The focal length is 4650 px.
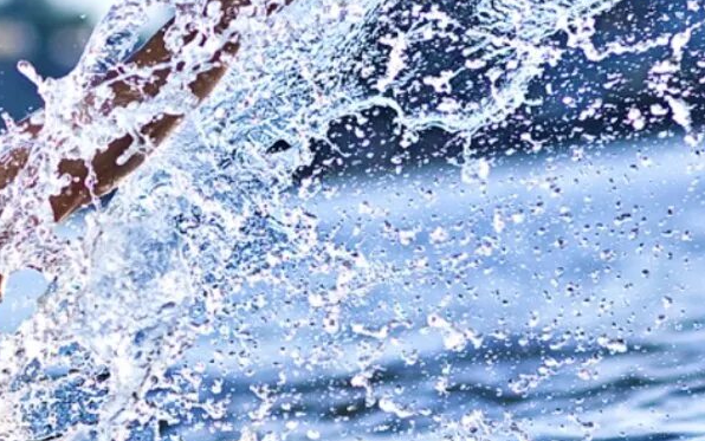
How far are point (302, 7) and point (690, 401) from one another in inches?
129

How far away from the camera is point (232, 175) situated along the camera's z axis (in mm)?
11253

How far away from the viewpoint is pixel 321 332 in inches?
836

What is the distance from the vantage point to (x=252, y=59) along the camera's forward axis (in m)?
10.4

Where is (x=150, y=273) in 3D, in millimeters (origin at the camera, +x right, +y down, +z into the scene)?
(-463, 122, 10674)

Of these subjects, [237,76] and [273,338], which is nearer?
[237,76]

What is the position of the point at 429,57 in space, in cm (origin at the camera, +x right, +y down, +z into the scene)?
(19, -41, 1155)

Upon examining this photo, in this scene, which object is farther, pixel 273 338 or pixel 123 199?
pixel 273 338

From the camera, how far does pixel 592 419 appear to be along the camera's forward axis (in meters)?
13.0

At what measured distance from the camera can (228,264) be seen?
11579mm

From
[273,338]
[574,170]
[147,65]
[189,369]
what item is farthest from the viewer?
[574,170]

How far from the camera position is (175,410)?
16.7 meters

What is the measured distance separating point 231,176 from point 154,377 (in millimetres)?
666

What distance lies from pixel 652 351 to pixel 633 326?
2.17 m

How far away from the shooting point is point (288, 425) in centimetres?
1492

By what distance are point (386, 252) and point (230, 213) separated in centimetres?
2148

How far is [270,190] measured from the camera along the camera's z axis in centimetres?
1136

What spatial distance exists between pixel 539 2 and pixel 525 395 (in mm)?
3521

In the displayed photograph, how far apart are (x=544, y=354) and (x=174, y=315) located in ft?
22.6

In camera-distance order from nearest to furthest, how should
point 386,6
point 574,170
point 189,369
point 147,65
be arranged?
point 147,65 → point 386,6 → point 189,369 → point 574,170

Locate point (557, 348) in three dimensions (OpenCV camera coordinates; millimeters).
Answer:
(789, 491, 17888)

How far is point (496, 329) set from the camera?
19983 mm

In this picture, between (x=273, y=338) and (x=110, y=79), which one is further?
(x=273, y=338)
